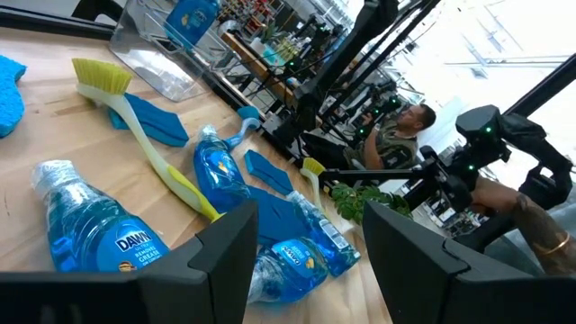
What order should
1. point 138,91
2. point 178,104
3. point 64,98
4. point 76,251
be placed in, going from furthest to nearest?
point 178,104
point 138,91
point 64,98
point 76,251

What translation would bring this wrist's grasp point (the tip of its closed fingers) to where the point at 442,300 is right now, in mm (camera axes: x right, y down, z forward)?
(23, 10, -47)

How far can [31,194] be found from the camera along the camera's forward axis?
23.1 centimetres

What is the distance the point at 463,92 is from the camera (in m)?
4.045

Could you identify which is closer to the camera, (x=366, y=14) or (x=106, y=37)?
(x=106, y=37)

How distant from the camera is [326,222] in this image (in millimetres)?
490

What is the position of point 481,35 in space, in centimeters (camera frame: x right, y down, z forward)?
(260.0, -177.0, 392.5)

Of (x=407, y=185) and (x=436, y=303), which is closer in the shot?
(x=436, y=303)

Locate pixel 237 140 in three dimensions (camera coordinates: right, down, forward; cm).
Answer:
(-10.9, -5.1, 60.0)

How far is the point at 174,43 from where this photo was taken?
20.58 inches

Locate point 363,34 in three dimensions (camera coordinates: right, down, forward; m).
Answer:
(0.165, -0.295, 0.654)

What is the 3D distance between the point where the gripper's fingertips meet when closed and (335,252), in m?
0.370

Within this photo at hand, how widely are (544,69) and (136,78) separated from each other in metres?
4.793

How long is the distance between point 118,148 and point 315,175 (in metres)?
0.490

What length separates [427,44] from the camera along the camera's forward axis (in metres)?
4.144

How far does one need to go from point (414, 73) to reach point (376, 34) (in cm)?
401.1

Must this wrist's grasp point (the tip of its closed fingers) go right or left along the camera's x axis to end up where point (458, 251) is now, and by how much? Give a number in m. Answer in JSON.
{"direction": "right", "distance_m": 0.030}

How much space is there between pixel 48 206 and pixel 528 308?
0.905 feet

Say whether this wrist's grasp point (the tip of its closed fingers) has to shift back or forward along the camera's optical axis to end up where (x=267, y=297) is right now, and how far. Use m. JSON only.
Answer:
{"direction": "forward", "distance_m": 0.201}

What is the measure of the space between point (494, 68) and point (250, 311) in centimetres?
484.3

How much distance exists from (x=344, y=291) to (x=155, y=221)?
0.319 meters

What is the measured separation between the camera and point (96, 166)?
299 mm

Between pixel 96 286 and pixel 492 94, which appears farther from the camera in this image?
pixel 492 94

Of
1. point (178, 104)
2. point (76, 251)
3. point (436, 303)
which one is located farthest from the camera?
point (178, 104)

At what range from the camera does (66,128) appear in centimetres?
30.7

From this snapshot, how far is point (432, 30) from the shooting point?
13.315 feet

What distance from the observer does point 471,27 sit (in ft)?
12.925
